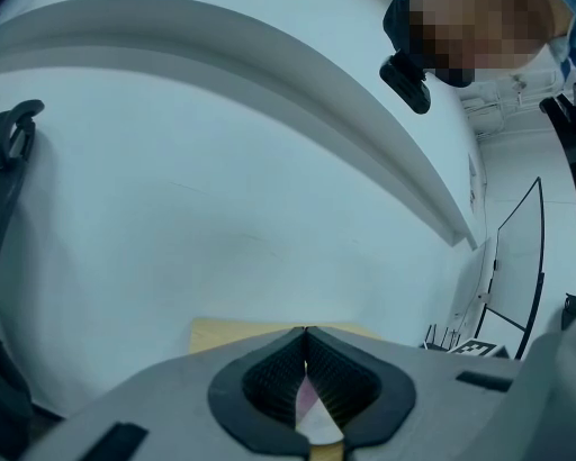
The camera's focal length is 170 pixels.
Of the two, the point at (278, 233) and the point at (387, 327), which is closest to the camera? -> The point at (278, 233) is in front.
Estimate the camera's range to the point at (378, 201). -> It's 26.0in away.
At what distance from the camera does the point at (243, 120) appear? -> 16.9in, roughly.
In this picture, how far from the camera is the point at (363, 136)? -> Looks like 24.2in.
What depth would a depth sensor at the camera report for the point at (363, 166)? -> It's roughly 24.5in from the lens.
